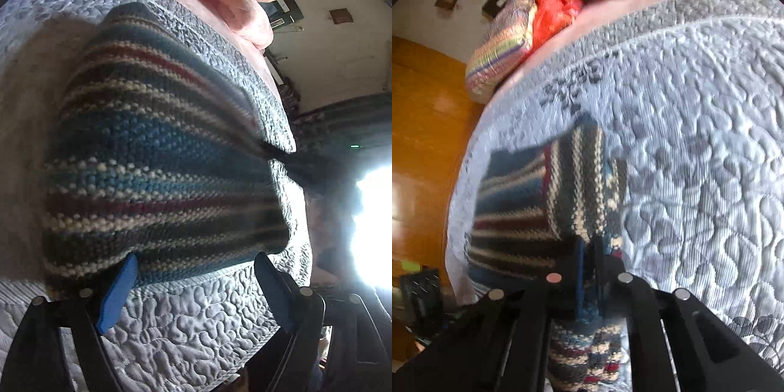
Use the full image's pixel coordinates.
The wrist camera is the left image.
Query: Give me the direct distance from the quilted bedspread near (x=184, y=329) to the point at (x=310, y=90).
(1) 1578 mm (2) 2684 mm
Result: (2)
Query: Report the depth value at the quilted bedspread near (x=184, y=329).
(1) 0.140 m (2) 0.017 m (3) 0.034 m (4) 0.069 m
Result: (1)
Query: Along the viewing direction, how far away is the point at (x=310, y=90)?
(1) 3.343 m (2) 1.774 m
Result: (2)
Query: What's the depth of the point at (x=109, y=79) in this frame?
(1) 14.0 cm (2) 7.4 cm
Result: (2)
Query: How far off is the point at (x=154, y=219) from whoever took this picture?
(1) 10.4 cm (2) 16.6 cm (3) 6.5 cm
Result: (1)
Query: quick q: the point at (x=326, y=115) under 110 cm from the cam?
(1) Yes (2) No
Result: (2)
